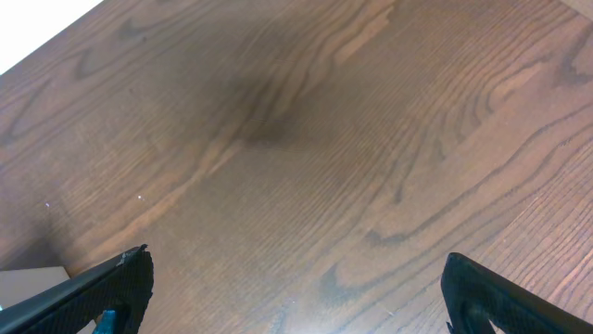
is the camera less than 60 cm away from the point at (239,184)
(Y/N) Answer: Y
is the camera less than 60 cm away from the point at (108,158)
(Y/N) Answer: Y
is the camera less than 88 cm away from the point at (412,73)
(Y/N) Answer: Y
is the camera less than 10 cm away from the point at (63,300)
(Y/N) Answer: Y
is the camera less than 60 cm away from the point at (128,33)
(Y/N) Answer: Y
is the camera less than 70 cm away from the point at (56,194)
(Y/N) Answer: Y
